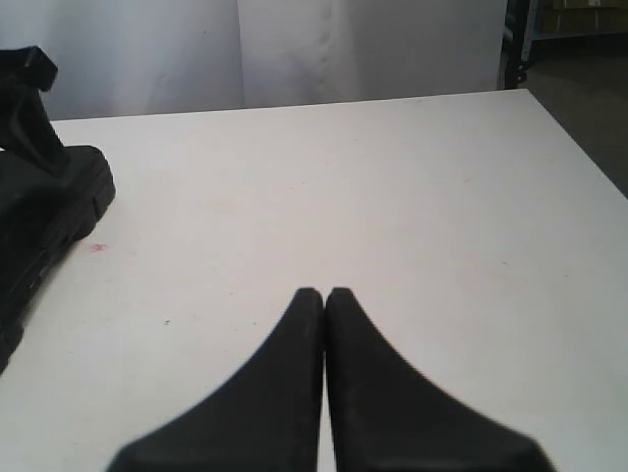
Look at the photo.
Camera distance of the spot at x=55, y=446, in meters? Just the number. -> 0.300
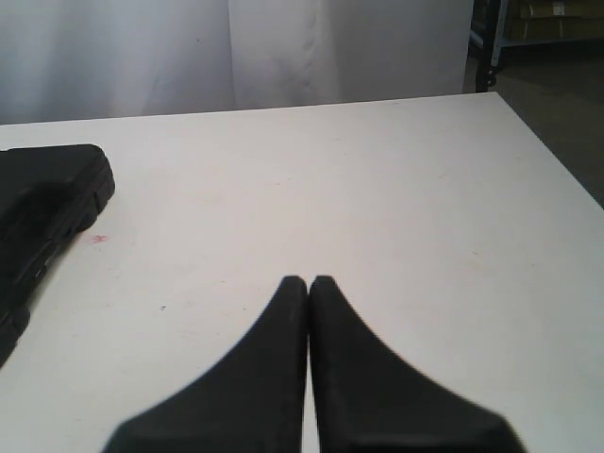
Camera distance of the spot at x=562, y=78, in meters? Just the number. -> 2.509
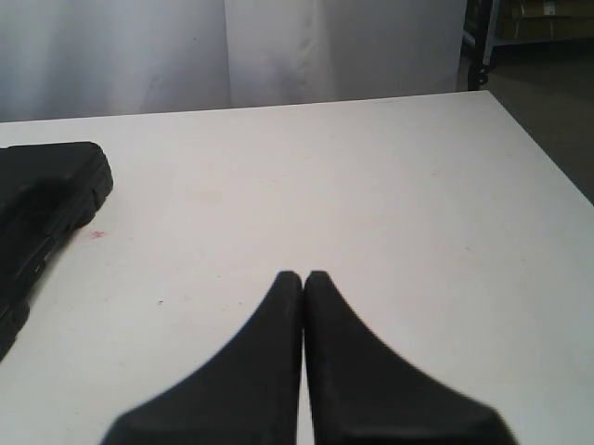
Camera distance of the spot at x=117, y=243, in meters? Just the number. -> 0.435
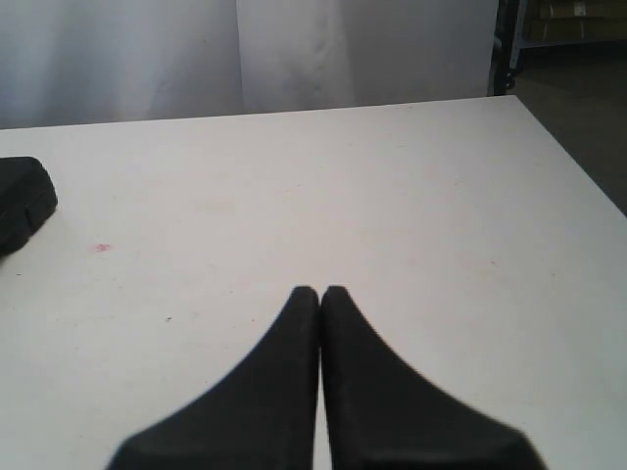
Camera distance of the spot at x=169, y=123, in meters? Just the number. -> 0.669
